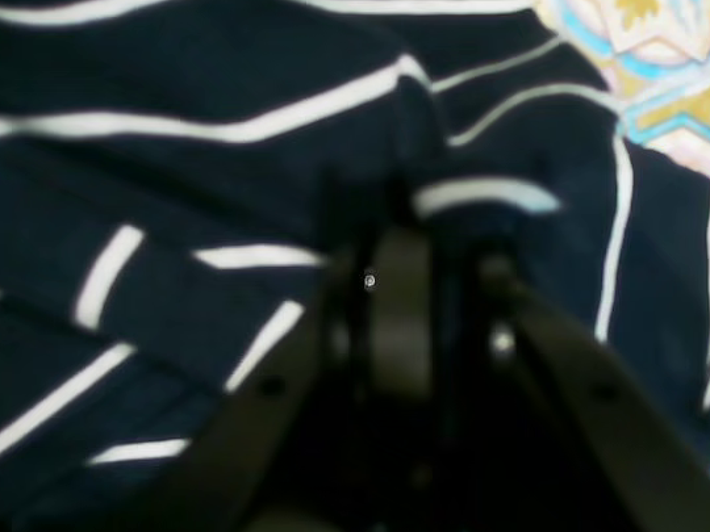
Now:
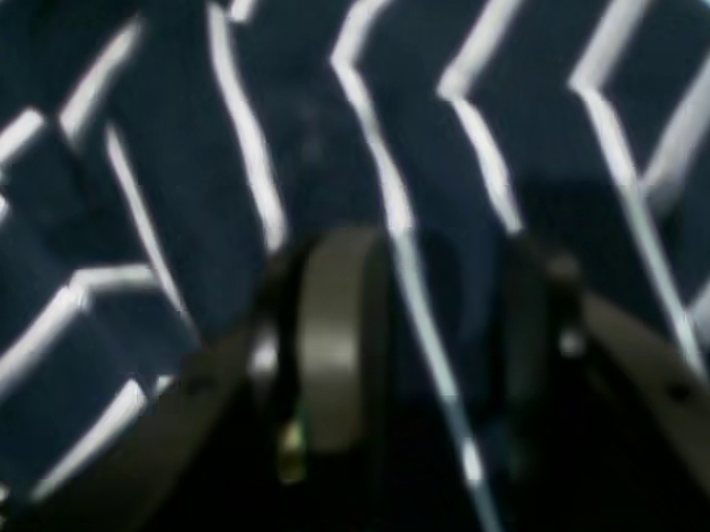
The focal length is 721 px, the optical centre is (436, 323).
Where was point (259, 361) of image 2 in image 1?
on the gripper
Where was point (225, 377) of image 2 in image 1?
on the gripper
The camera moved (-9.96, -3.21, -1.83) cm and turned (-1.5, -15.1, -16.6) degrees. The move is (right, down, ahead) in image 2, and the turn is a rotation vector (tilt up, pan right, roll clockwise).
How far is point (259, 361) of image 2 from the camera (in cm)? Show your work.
Match in image 1: it moves with the camera, so can't triangulate
Depth ~ 9.1 cm
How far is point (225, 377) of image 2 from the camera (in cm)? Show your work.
Match in image 1: it moves with the camera, so can't triangulate
Depth ~ 8.6 cm
